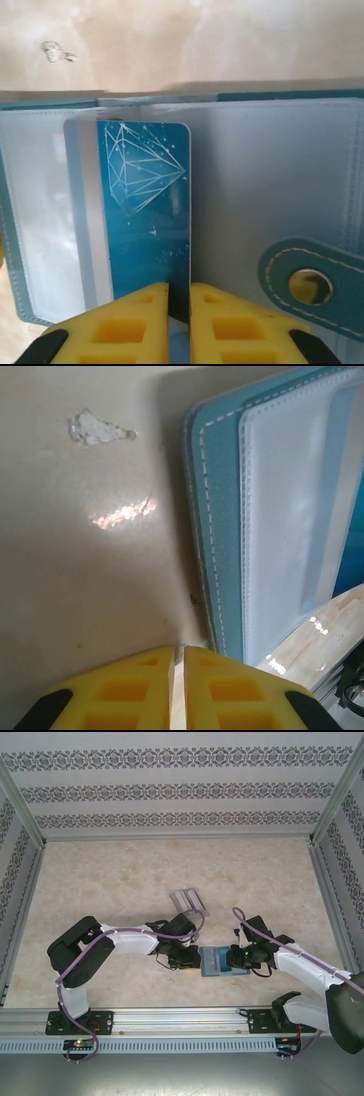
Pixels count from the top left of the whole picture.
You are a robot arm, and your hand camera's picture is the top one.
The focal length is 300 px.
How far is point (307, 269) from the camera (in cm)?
8.0
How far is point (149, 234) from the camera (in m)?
0.094
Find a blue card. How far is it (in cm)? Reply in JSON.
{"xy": [139, 220], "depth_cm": 9.4}
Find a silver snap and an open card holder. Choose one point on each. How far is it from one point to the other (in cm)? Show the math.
Silver snap: at (310, 287), depth ≈ 8.1 cm
Open card holder: at (277, 182), depth ≈ 8.5 cm
Offset in the image plane ≈ 3.0 cm
Depth offset = 8.5 - 8.1 = 0.4 cm
Total distance = sqrt(offset in the image plane^2 + depth offset^2) = sqrt(3.0^2 + 0.4^2) = 3.0 cm
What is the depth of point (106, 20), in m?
0.097
